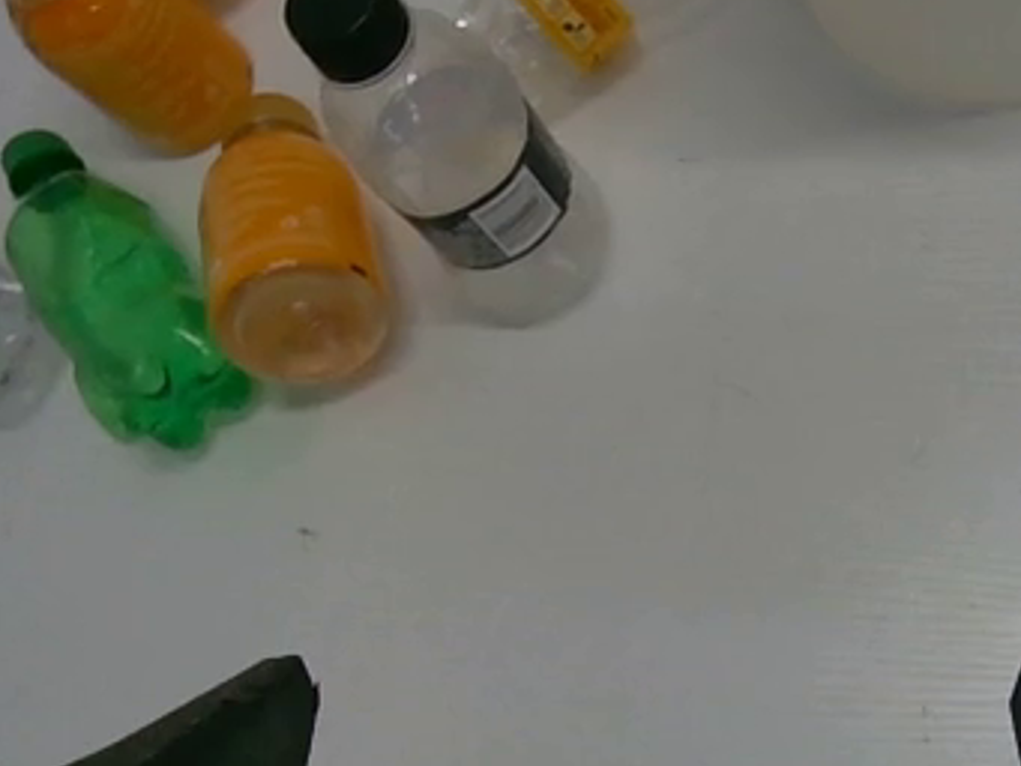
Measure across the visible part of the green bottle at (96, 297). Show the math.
True size ~ 5.9 cm
Edges: (46, 324), (178, 253)
Apparent size = sqrt((178 - 46)**2 + (324 - 253)**2) = 150 px
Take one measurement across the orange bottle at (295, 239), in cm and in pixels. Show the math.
True size ~ 5.8 cm
Edges: (205, 249), (369, 231)
Apparent size = sqrt((369 - 205)**2 + (249 - 231)**2) = 165 px
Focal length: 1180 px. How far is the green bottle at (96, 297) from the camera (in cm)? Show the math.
Depth = focal length * true size / apparent size = 1180 * 5.9 / 150 = 46.4 cm
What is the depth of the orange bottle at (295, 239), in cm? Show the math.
Depth = focal length * true size / apparent size = 1180 * 5.8 / 165 = 41.5 cm
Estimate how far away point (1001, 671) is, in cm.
37.4
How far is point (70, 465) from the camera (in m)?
0.493
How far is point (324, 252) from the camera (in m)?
0.408
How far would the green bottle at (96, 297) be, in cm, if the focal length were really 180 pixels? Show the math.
Depth = focal length * true size / apparent size = 180 * 5.9 / 150 = 7.1 cm
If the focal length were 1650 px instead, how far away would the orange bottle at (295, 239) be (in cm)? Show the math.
Depth = focal length * true size / apparent size = 1650 * 5.8 / 165 = 58.0 cm
